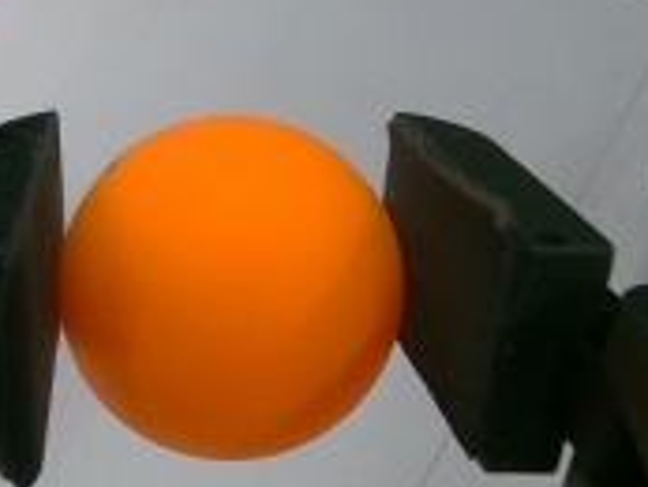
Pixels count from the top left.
Question: I'm checking: the surface at column 271, row 391 further than 0.05 metres from the camera? Answer yes or no.
Answer: Yes

Question: Need depth of the surface at column 492, row 312 from the camera. (in metres)
Answer: 0.090 metres

Question: Tell me whether the surface at column 9, row 234 is closer to the camera than the surface at column 428, row 35. Answer yes or no.
Answer: Yes

Question: Estimate the camera's range to the surface at column 28, row 316. (in metres)
Answer: 0.081 metres

Question: Find which of the surface at column 578, row 28 and the surface at column 256, row 103 lies farther from the camera.
Answer: The surface at column 578, row 28

